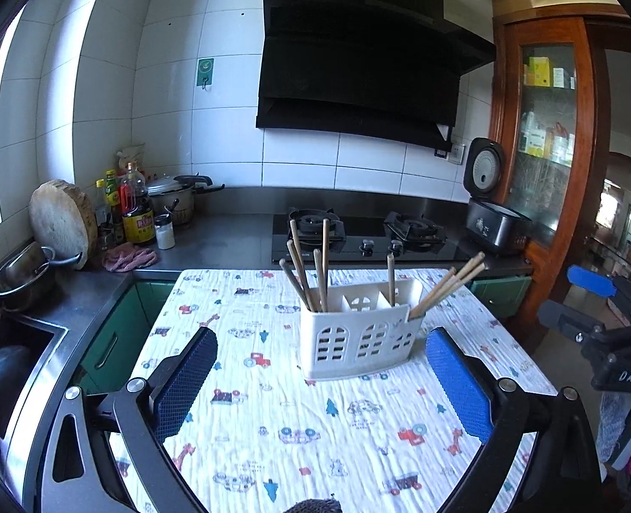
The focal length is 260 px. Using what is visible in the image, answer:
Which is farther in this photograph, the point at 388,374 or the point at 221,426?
the point at 388,374

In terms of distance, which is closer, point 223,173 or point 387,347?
point 387,347

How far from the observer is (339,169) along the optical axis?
1.128m

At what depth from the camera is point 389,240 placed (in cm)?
97.5

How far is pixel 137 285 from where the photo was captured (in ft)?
2.185

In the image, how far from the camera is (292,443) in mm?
281

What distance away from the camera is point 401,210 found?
1224mm

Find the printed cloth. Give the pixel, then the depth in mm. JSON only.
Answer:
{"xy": [319, 431], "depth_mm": 301}

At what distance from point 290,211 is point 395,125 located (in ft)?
1.958

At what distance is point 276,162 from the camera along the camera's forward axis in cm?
108.0

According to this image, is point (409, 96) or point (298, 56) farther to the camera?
point (409, 96)

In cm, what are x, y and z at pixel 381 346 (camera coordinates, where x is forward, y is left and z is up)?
(37.5, -10.0, -13.7)

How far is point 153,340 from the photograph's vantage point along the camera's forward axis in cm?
41.1

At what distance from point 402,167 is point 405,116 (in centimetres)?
25.9

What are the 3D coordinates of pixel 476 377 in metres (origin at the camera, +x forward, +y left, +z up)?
(0.071, -0.056, -0.042)

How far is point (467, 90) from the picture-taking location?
98.0 cm

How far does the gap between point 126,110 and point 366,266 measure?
3.980 feet

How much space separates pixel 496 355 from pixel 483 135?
123.2 centimetres
